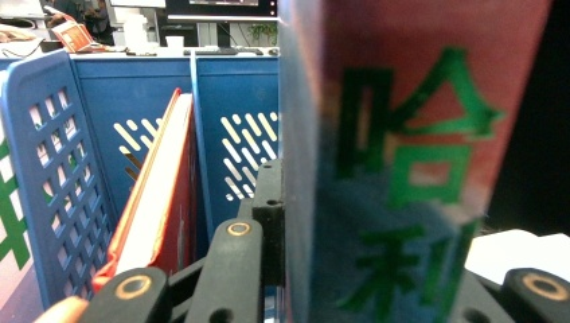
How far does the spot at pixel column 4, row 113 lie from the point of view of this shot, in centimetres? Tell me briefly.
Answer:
The spot at pixel column 4, row 113 appears at a camera distance of 12.9 cm.
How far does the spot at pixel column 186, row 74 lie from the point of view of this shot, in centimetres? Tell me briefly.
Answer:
The spot at pixel column 186, row 74 appears at a camera distance of 22.2 cm.
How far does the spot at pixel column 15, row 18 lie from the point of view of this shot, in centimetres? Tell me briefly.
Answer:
The spot at pixel column 15, row 18 appears at a camera distance of 396.8 cm.
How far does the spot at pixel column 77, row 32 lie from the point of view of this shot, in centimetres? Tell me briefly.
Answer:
The spot at pixel column 77, row 32 appears at a camera distance of 138.8 cm.
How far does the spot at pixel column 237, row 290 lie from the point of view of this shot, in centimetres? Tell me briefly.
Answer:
The spot at pixel column 237, row 290 appears at a camera distance of 5.8 cm.
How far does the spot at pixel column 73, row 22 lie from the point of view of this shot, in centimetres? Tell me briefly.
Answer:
The spot at pixel column 73, row 22 appears at a camera distance of 142.1 cm.
